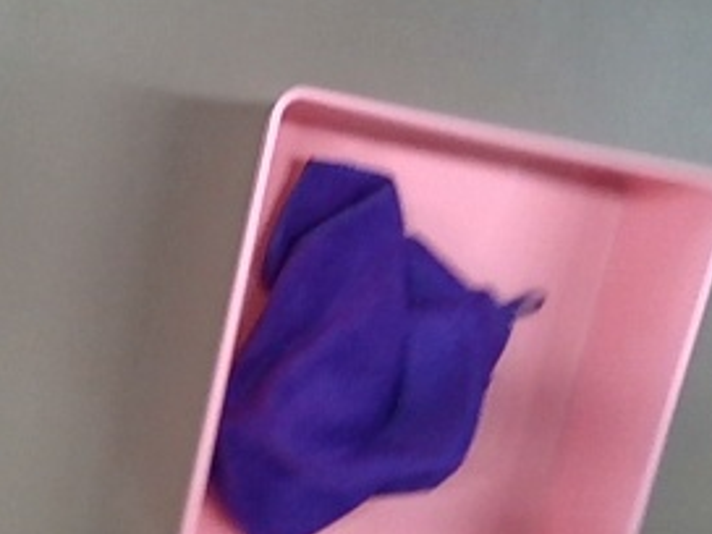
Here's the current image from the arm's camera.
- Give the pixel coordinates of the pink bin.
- <640, 425>
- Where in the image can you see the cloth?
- <352, 357>
